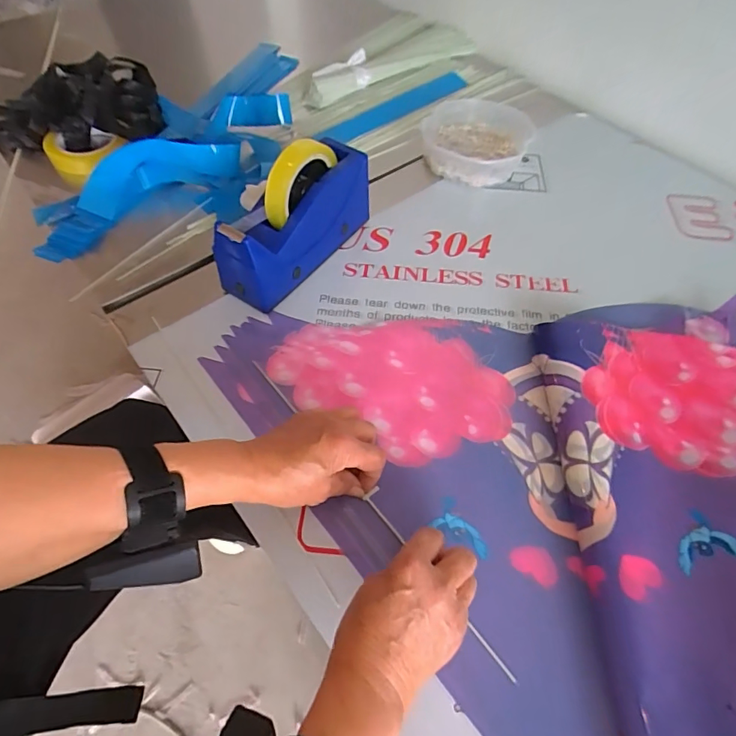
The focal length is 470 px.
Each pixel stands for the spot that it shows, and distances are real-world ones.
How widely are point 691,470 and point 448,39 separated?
83.0 centimetres

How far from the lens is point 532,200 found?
640mm

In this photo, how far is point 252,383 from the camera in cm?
48.1

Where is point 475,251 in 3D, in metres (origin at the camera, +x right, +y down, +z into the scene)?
(0.135, -0.147, 0.588)

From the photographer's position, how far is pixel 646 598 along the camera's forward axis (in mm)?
346

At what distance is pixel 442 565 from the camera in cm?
33.2

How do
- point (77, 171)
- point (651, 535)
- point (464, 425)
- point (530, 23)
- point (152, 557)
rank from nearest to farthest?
point (152, 557) < point (651, 535) < point (464, 425) < point (77, 171) < point (530, 23)

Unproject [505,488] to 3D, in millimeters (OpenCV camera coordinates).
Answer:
(124, 109, 422)

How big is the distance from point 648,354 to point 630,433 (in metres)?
0.113

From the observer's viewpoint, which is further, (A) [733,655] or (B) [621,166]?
(B) [621,166]

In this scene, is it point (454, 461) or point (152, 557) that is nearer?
point (152, 557)

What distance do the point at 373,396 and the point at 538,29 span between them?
0.892 meters

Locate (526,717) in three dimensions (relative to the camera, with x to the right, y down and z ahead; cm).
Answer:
(11.3, 24.8, 33.2)

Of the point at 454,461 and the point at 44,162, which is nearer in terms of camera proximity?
the point at 454,461

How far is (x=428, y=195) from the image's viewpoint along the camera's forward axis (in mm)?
653

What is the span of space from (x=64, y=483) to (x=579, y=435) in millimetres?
393

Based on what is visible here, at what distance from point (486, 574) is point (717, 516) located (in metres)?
0.197

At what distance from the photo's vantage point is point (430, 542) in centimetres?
34.2

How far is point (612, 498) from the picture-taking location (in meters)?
0.388

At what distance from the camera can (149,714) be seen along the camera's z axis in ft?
2.243

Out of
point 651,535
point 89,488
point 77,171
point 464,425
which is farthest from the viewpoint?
point 77,171

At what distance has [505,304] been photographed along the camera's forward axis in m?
0.540

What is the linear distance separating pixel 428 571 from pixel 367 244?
0.407m
